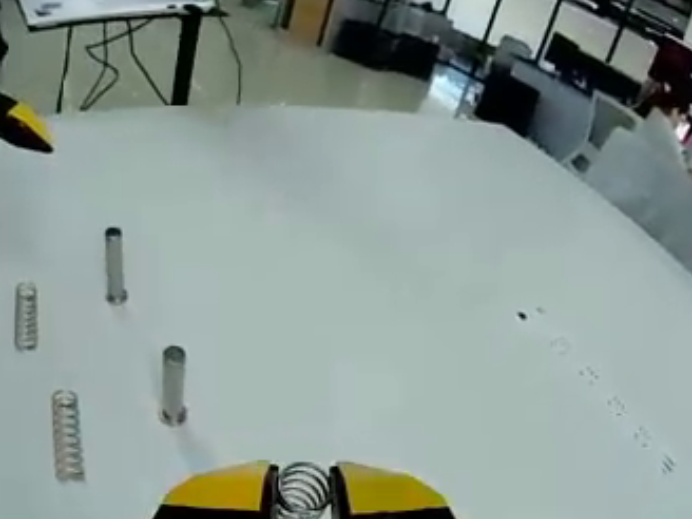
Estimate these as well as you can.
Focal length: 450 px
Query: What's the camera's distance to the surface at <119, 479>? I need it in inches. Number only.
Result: 7.8
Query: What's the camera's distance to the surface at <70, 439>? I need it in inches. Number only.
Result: 8.0
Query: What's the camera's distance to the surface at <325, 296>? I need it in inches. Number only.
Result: 15.4
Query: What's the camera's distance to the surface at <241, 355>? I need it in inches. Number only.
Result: 11.9
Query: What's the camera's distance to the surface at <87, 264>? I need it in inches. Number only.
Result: 12.8
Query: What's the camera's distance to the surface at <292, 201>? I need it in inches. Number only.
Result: 20.4
